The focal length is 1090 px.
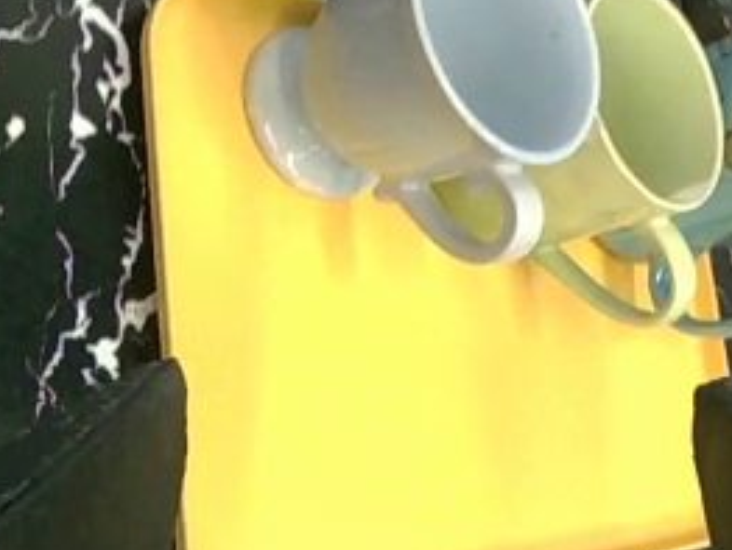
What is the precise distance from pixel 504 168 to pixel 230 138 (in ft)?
0.316

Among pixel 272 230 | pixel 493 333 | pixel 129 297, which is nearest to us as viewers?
pixel 129 297

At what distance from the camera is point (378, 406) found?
1.270 ft

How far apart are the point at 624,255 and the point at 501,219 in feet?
0.459

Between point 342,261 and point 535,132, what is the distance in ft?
0.281

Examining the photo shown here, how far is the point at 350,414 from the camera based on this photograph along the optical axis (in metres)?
0.378

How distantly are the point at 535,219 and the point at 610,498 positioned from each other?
0.574ft

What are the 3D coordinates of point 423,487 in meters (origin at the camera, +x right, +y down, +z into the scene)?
(0.021, 0.076, 0.391)

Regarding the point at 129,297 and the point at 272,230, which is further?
the point at 272,230

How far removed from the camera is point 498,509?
414mm

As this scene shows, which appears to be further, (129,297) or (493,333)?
(493,333)

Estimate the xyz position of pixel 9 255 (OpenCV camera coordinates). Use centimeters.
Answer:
(-9.9, -0.6, 31.5)

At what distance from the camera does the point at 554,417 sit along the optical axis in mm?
446

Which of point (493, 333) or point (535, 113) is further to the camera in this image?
point (493, 333)

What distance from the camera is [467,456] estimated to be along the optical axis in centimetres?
40.9

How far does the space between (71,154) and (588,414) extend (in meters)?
0.242

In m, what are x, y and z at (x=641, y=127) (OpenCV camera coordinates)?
(0.111, -0.060, 0.431)

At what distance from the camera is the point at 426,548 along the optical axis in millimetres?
386

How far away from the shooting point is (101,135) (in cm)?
34.2

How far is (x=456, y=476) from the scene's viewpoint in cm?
40.4

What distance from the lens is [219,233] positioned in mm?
359

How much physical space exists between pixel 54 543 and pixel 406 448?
296 millimetres

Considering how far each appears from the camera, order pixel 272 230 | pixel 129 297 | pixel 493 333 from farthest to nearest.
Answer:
pixel 493 333, pixel 272 230, pixel 129 297
